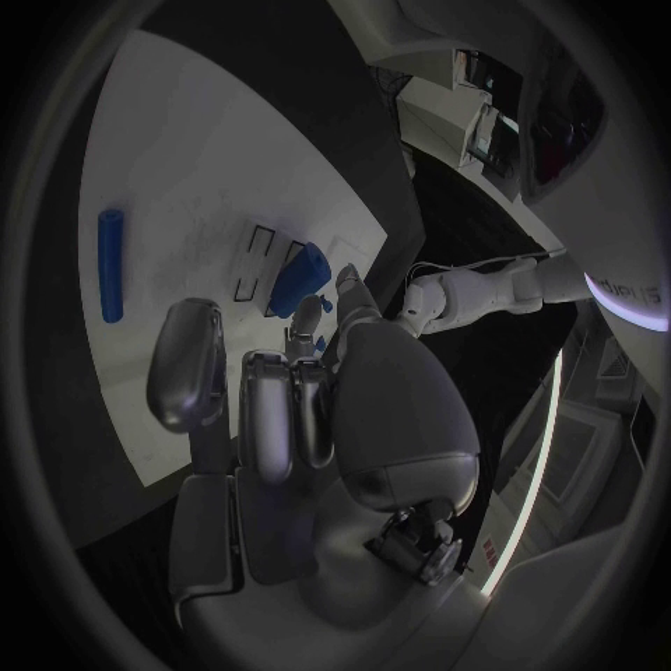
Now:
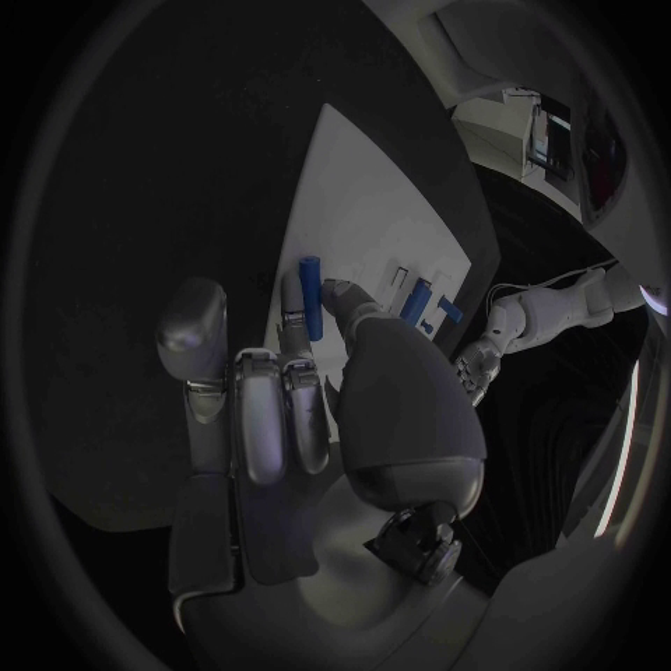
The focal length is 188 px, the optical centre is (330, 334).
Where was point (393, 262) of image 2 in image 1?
[258, 221]
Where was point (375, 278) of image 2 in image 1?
[230, 243]
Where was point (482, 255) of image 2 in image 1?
[404, 232]
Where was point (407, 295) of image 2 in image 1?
[282, 265]
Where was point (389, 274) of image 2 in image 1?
[253, 237]
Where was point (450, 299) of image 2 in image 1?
[360, 275]
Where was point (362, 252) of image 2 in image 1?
[201, 207]
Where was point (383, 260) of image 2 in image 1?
[240, 218]
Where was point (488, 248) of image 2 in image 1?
[411, 225]
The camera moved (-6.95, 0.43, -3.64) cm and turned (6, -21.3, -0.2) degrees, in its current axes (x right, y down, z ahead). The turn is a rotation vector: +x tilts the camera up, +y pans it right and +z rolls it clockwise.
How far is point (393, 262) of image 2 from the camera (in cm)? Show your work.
Match in image 1: (258, 221)
Lens distortion: too large to triangulate
Depth by eye: about 18.7 cm
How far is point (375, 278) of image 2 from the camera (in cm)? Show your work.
Match in image 1: (230, 243)
Lens distortion: too large to triangulate
Depth by eye: about 18.4 cm
